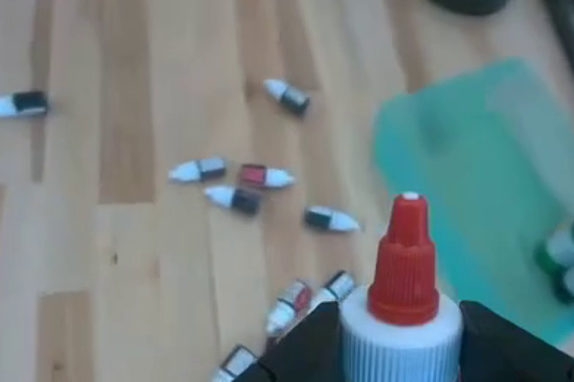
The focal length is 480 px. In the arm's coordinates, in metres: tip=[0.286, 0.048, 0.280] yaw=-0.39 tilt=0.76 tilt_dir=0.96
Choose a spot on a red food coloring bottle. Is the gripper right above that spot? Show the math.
Red food coloring bottle: at (395, 354)
Going straight down, the gripper lands at: (400, 319)
Offset right in the image: about -0.005 m
Offset up in the image: about -0.011 m
Image right, in the arm's axes = (cos(yaw), sin(yaw)) = (cos(-0.39), sin(-0.39)) = (0.925, -0.380)
Image up, in the arm's axes = (-sin(yaw), cos(yaw)) = (0.380, 0.925)
Move = offset right * image right + offset up * image up = -0.005 * (0.925, -0.380) + (-0.011) * (0.380, 0.925) = (-0.009, -0.008) m
New position = tip + move = (0.286, 0.048) + (-0.009, -0.008) = (0.277, 0.040) m
Distance to move = sqrt((-0.009)^2 + (-0.008)^2) = 0.012 m
Lined up (within 0.02 m)? 0.012 < 0.02, so yes
